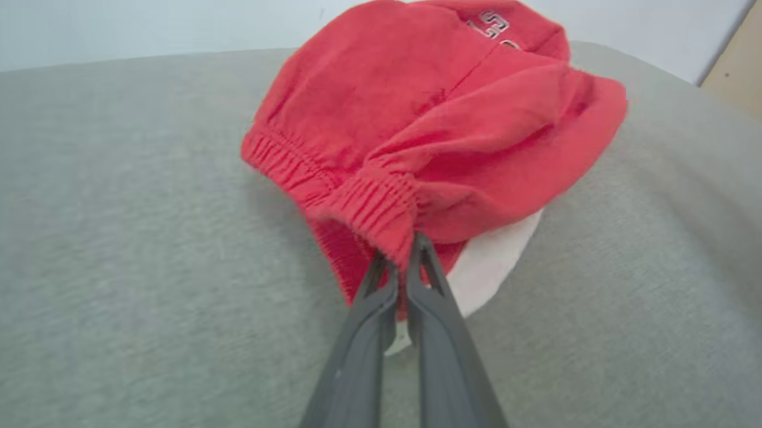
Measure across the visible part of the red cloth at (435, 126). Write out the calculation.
True size ≈ 13.3 cm
Edges: (349, 10), (507, 223)
Apparent size = √((507 − 349)² + (223 − 10)²) = 265 px
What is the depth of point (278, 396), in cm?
12.8
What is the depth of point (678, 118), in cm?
35.0
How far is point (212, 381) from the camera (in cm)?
12.7
